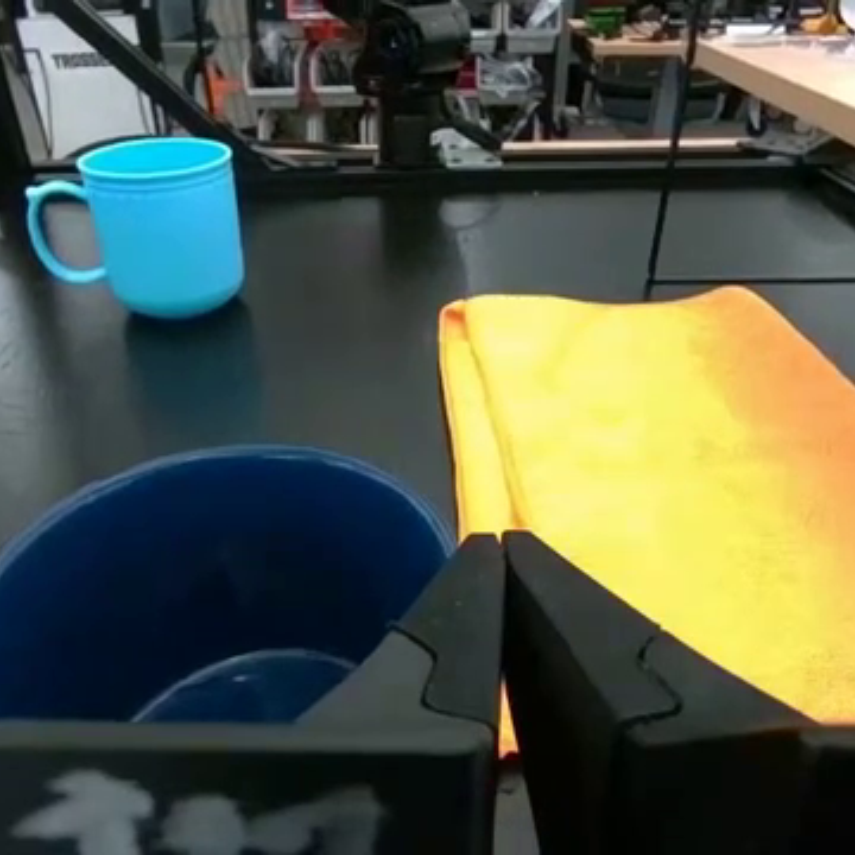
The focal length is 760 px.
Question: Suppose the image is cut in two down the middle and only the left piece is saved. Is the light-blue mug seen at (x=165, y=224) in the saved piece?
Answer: Yes

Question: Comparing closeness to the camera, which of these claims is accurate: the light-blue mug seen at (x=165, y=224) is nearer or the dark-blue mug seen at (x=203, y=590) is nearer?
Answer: The dark-blue mug is nearer

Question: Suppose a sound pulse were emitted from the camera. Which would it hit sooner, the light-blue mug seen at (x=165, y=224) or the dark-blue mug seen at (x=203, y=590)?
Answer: The dark-blue mug

